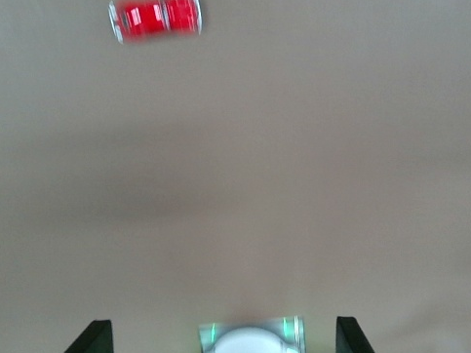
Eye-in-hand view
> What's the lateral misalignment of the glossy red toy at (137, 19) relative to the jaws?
0.137 m left
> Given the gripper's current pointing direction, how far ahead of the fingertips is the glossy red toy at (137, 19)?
~0.347 m
